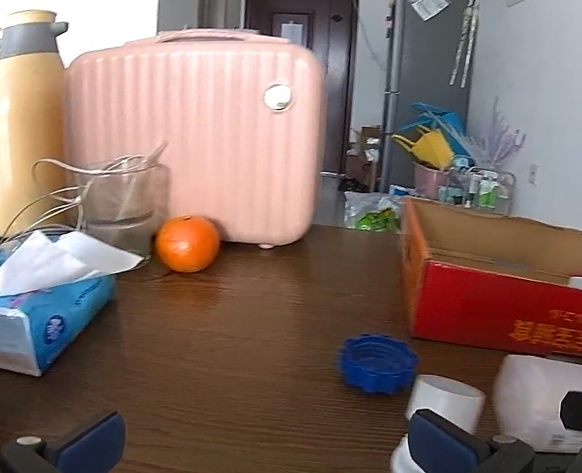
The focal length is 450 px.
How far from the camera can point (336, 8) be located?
13.687 ft

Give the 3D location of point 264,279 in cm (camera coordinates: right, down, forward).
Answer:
(-2.6, 4.2, 43.4)

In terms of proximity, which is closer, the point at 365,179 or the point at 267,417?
the point at 267,417

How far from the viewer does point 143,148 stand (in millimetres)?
465

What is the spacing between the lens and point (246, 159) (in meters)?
0.465

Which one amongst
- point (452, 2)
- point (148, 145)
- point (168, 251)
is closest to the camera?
point (168, 251)

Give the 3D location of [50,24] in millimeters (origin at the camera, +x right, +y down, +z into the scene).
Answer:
(-307, -294, 479)

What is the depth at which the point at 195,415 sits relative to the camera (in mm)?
247

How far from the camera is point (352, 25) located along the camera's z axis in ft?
13.838

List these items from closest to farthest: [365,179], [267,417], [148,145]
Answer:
[267,417], [148,145], [365,179]

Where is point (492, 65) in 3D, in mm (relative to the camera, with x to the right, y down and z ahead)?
(1171, -1037, 2294)

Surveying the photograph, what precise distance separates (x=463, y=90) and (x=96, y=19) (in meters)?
2.385

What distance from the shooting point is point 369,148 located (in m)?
3.795

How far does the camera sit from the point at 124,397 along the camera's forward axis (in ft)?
0.837

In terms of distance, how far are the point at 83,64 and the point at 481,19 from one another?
110.29 inches

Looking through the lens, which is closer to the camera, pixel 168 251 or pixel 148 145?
pixel 168 251

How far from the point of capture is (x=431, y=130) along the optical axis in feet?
8.424

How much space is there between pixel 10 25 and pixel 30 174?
21.1 cm

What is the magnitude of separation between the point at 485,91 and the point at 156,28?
1972 mm

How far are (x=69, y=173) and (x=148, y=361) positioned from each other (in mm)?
293

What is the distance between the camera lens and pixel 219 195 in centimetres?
48.0

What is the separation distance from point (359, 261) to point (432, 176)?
2173 mm

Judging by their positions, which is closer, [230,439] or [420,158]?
[230,439]
